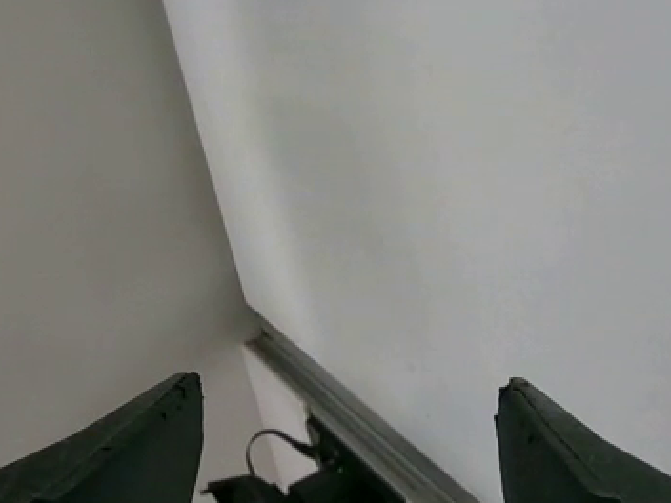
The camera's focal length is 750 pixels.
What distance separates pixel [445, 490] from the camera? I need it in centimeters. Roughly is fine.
about 57 centimeters
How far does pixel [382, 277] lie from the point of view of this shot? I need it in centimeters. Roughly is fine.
about 53 centimeters
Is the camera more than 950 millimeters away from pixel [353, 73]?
no
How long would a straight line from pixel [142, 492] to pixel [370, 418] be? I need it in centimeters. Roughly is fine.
about 56 centimeters
